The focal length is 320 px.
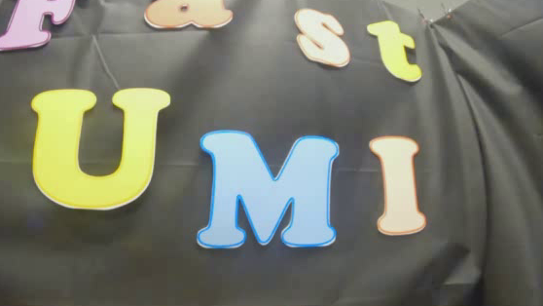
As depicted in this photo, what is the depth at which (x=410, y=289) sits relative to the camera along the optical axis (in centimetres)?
84.6

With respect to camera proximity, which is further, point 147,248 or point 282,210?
point 282,210

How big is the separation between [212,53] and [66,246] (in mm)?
669

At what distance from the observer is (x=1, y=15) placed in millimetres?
635

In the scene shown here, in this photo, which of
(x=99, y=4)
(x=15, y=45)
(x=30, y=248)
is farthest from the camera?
(x=99, y=4)

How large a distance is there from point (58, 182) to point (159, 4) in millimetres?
671

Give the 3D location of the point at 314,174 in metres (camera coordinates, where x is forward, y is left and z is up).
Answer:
(0.811, -0.112, -0.060)

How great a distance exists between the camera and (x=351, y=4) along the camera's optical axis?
3.674 ft

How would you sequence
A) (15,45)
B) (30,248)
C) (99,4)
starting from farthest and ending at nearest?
1. (99,4)
2. (15,45)
3. (30,248)

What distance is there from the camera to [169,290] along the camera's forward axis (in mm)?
629

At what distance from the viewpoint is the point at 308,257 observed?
0.754 metres

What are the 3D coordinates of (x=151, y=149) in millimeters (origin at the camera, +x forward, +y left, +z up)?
(682, 267, 12)

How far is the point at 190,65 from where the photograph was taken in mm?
790

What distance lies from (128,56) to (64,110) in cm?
23.8

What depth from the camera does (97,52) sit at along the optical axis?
71.5 centimetres

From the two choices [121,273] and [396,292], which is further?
[396,292]

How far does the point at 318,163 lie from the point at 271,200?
173 millimetres

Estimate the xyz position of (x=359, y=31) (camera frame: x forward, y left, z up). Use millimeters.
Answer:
(1061, -356, 497)

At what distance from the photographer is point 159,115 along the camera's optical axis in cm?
72.2

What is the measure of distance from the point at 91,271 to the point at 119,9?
0.828m

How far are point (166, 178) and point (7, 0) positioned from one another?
87.3cm

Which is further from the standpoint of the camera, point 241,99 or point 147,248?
point 241,99

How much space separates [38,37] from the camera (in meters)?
0.670
